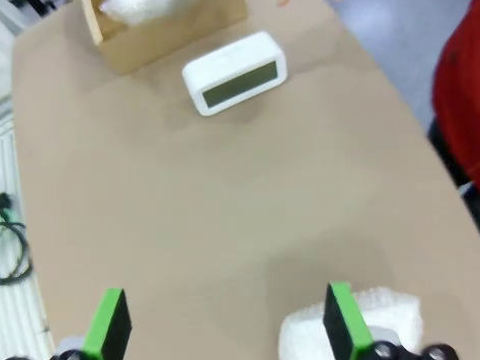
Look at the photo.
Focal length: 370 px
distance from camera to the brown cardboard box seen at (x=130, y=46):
535mm
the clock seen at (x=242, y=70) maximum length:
134mm
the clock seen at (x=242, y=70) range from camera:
461mm
